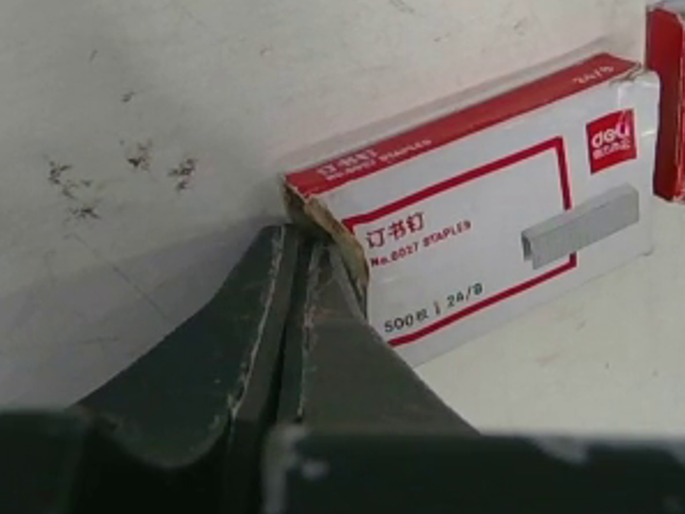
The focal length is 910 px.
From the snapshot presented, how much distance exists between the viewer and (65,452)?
37 millimetres

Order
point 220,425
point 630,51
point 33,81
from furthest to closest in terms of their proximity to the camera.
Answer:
point 630,51 → point 33,81 → point 220,425

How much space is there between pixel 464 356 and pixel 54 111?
0.094 m

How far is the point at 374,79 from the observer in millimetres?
147

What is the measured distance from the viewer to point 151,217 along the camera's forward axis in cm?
14.0

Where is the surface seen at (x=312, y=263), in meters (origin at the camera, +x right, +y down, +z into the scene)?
(-0.004, 0.001, 0.126)

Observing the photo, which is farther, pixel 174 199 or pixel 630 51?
pixel 630 51

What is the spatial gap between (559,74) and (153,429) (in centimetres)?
11.4

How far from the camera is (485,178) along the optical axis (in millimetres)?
151

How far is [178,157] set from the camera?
0.138 metres

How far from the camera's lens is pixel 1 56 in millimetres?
121

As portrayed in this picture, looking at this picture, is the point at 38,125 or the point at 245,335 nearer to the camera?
the point at 245,335

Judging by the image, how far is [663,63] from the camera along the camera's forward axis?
0.548 feet

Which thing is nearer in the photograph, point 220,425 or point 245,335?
point 220,425

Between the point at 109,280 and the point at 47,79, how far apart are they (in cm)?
3.3

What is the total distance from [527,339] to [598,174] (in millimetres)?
42

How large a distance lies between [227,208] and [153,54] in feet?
0.093

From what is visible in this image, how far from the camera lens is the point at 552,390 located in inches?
7.75

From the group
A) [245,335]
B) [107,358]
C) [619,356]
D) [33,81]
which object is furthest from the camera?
[619,356]

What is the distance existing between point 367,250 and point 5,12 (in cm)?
6.5

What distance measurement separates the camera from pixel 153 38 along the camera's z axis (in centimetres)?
12.9

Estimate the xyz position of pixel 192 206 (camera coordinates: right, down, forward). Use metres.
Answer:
(-0.024, -0.008, 0.142)

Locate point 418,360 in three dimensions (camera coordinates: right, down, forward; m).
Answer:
(0.013, 0.018, 0.160)
